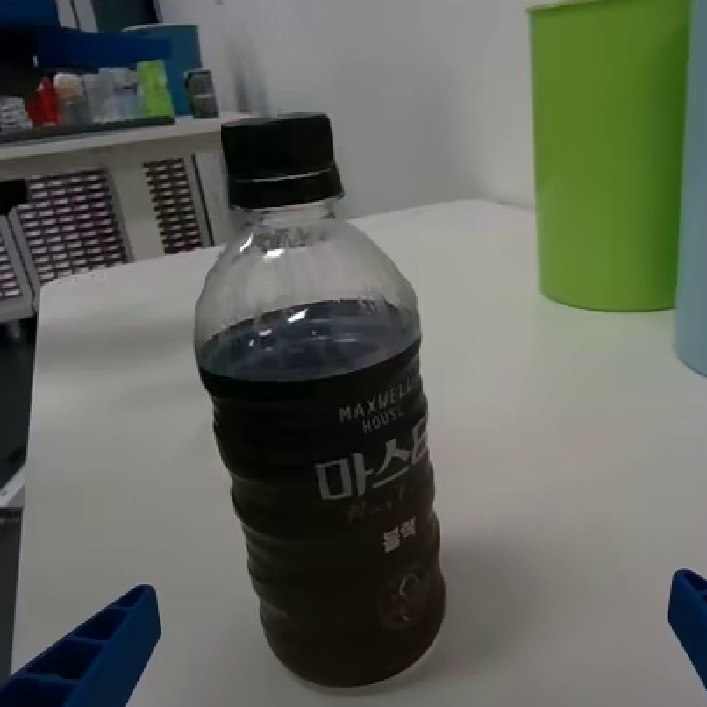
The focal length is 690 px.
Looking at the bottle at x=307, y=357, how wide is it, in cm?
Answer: 6.0 cm
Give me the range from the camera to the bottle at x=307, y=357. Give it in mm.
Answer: 183 mm
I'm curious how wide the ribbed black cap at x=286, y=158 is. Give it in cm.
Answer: 2.9 cm
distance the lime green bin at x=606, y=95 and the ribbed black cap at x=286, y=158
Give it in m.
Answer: 0.375 m
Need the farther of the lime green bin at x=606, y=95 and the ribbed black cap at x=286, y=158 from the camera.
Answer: the lime green bin
